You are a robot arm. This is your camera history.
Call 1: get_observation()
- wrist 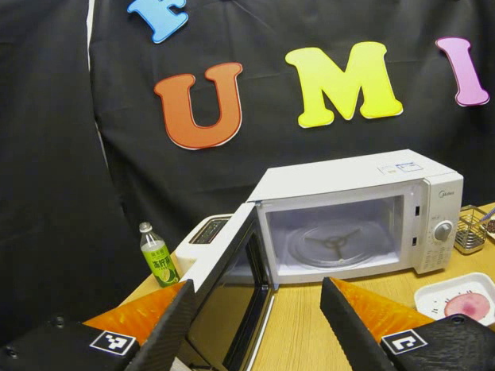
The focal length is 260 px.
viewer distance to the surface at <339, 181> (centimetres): 44.6
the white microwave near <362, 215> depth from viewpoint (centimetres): 60.0
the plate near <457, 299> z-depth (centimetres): 28.6
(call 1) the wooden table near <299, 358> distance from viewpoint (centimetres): 30.8
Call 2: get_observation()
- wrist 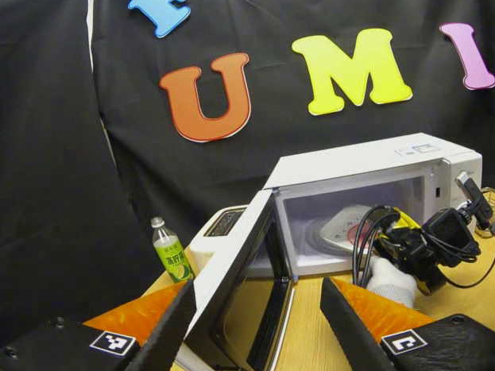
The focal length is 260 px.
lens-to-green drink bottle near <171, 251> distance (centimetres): 51.5
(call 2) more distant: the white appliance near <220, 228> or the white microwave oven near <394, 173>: white appliance
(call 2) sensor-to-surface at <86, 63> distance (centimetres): 67.3
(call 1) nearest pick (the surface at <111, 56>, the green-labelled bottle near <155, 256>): green-labelled bottle near <155, 256>
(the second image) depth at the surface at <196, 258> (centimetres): 45.4
